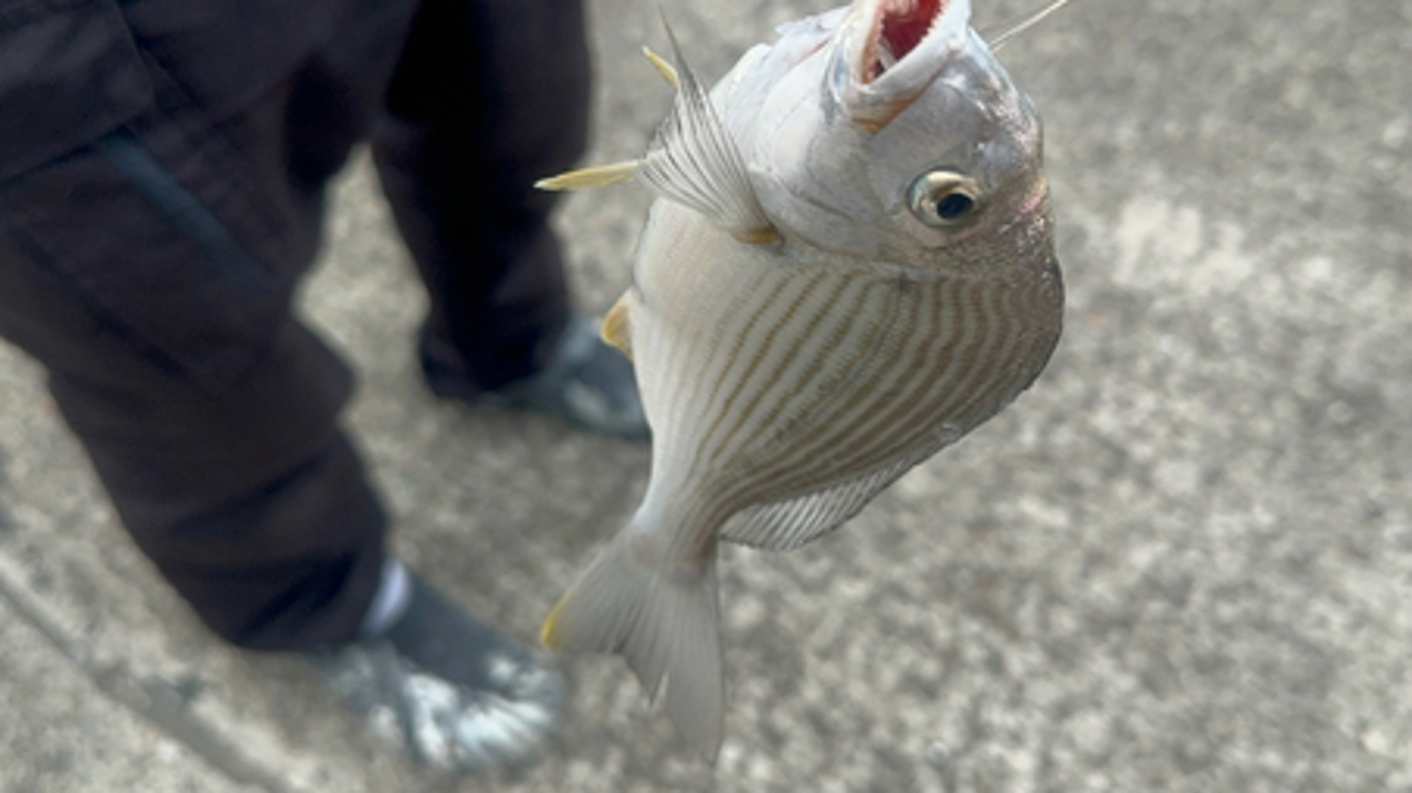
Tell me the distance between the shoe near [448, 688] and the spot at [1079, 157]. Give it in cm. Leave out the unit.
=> 100
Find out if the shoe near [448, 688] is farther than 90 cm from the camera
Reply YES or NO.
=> YES
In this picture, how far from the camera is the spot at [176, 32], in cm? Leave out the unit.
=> 88
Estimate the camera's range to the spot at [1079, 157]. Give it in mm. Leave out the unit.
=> 1813
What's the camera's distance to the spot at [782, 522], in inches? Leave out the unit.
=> 36
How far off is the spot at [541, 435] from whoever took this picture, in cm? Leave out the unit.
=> 162
